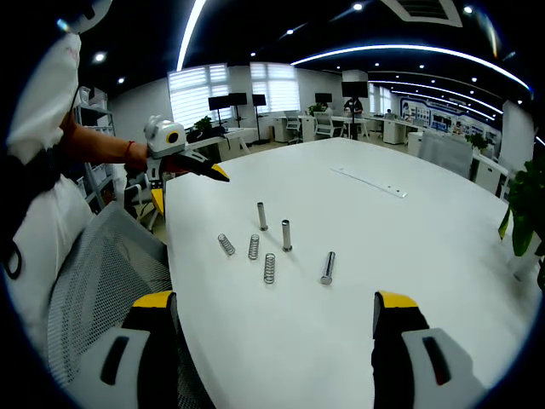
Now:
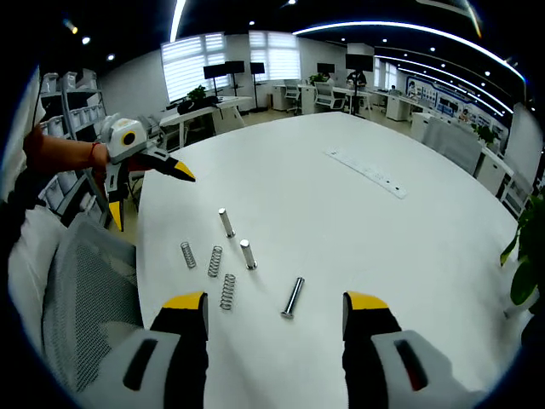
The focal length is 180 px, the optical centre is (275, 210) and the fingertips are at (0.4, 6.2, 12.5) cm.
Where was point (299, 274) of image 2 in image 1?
[330, 250]
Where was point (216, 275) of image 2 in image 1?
[256, 258]
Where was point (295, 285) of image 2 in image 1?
[329, 258]
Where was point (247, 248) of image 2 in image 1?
[286, 227]
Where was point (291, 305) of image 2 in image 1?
[328, 272]
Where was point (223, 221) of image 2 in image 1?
[259, 212]
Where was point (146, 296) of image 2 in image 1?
[177, 284]
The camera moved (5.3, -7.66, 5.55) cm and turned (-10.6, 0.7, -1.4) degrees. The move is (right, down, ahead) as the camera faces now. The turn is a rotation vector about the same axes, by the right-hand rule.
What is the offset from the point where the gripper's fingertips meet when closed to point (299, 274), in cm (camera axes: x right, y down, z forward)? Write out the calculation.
In image 1: (330, 250)
Lens distortion: small
With the camera's turn undone = (330, 250) rotated by (10.6, -0.7, 1.4) degrees = (326, 217)
Shift in y = 217 - 274 = -57 px
Pixels from centre = 217 - 210 = 7 px
Depth = (focal length * move down - pixels from centre * move ahead) / shift = (180 * (-7.66) - 7 * 5.55) / (-57) = (-1378.8 - 38.85) / (-57) = -1417.65 / (-57) = 24.9 cm
Right of the camera: about 3.5 cm
Down from the camera: about 9.3 cm
From the fingertips = (right, down, depth) - fingertips = (3.5, 9.3, 24.9) - (0.4, 6.2, 12.5) = (3.1, 3.1, 12.4) cm
If I closed now, would that point be between the fingertips? no
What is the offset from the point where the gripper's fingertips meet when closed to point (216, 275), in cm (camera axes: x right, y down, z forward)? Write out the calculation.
In image 1: (256, 258)
Lens distortion: too large to triangulate
Depth: about 25.8 cm
Right of the camera: about -9.3 cm
Down from the camera: about 10.1 cm
From the fingertips = (right, down, depth) - fingertips = (-9.3, 10.1, 25.8) - (0.4, 6.2, 12.5) = (-9.7, 3.9, 13.3) cm
If I closed now, would that point be between the fingertips? no
